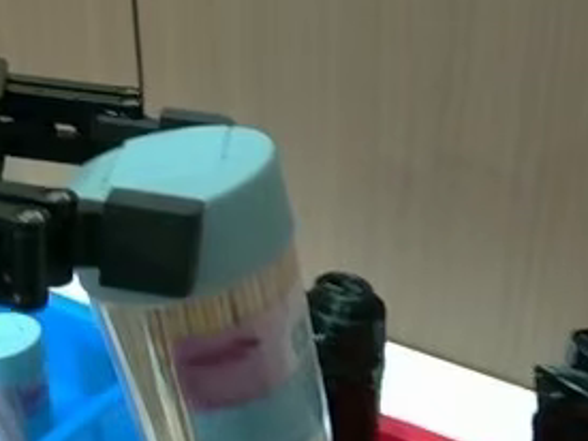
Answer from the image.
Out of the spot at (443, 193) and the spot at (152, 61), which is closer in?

spot at (443, 193)

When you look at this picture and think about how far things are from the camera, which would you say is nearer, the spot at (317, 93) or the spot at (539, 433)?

spot at (539, 433)

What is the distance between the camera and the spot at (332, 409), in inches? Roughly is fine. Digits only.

16

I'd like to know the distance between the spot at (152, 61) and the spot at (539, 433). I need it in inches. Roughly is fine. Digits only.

17

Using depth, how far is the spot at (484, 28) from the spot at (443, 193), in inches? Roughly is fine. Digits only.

4

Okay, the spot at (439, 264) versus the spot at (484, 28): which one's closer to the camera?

spot at (484, 28)

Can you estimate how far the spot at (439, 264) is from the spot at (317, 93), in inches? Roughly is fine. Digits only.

6

